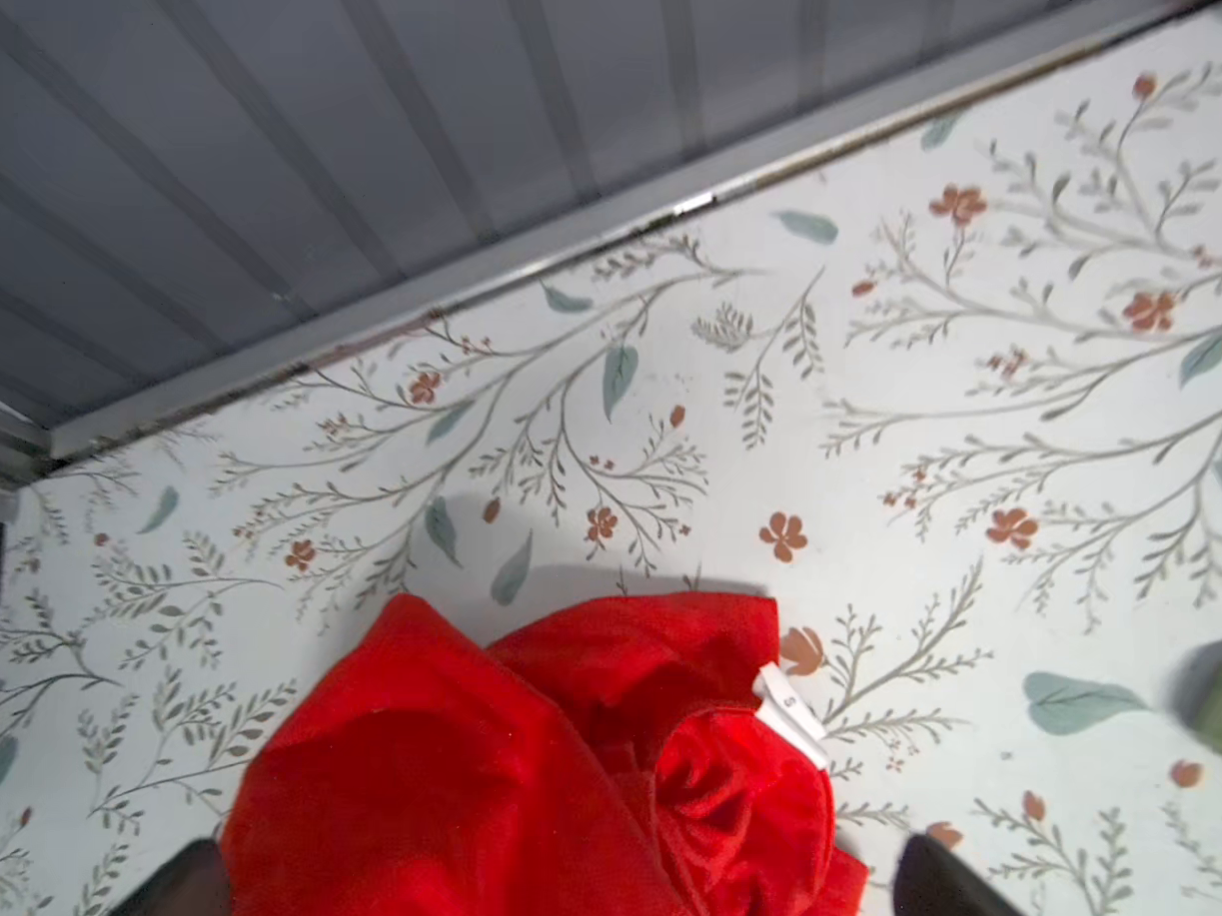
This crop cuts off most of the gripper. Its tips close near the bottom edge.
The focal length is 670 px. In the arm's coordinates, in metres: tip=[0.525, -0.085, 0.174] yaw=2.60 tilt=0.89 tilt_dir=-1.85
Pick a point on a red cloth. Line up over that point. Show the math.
Red cloth: at (548, 889)
Going straight down, the gripper lands at: (648, 841)
Error right in the image ≈ -0.024 m
Error up in the image ≈ -0.010 m
Image right, in the arm's axes = (cos(yaw), sin(yaw)) = (cos(2.60), sin(2.60)) = (-0.857, 0.516)
Image up, in the arm's axes = (-sin(yaw), cos(yaw)) = (-0.516, -0.857)
Move = error right · image right + error up · image up = -0.024 · (-0.857, 0.516) + (-0.010) · (-0.516, -0.857) = (0.026, -0.004) m
New position = tip + move = (0.525, -0.085) + (0.026, -0.004) = (0.551, -0.089) m
Length of the move = √(0.026² + (-0.004)²) = 0.026 m
Already lined up (within 0.02 m)? 0.026 ≥ 0.02, so no
